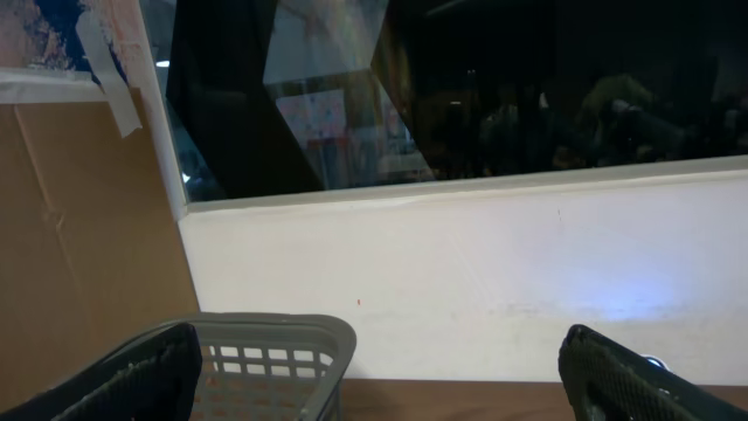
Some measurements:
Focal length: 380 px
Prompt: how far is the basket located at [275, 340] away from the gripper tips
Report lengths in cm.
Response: About 39.4cm straight-line.

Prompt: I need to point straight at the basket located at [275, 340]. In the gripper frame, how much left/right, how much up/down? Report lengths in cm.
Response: It's 12.0cm left and 26.5cm down.

